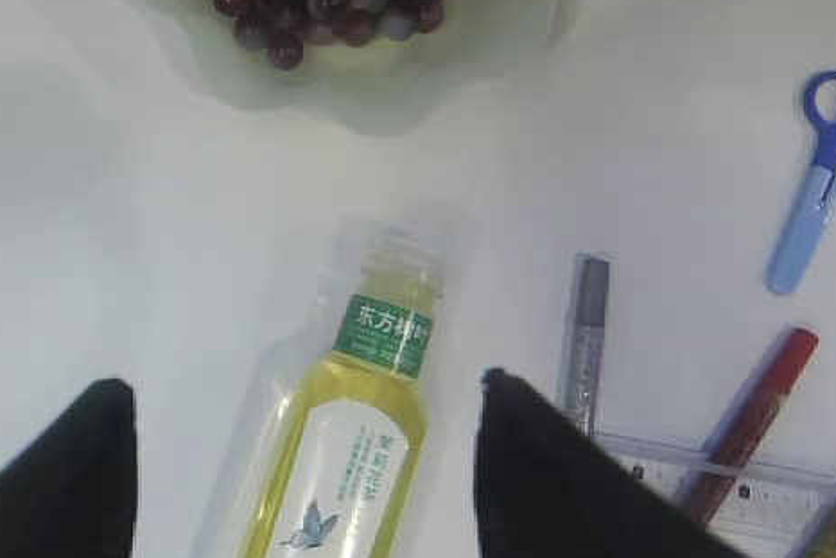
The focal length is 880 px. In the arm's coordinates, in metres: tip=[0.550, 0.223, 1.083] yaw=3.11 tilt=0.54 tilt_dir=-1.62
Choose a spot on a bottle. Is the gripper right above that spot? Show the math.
Bottle: at (336, 503)
Spot straight below the gripper: (286, 379)
Offset right in the image: about 0.021 m
Offset up in the image: about -0.047 m
Image right, in the arm's axes = (cos(yaw), sin(yaw)) = (cos(3.11), sin(3.11)) = (-1.000, 0.032)
Image up, in the arm's axes = (-sin(yaw), cos(yaw)) = (-0.032, -1.000)
Move = offset right * image right + offset up * image up = 0.021 * (-1.000, 0.032) + (-0.047) * (-0.032, -1.000) = (-0.019, 0.048) m
Goal = tip + move = (0.550, 0.223) + (-0.019, 0.048) = (0.531, 0.271) m
Distance to move = sqrt((-0.019)^2 + 0.048^2) = 0.052 m
Lined up (within 0.02 m)? 0.052 >= 0.02, so no
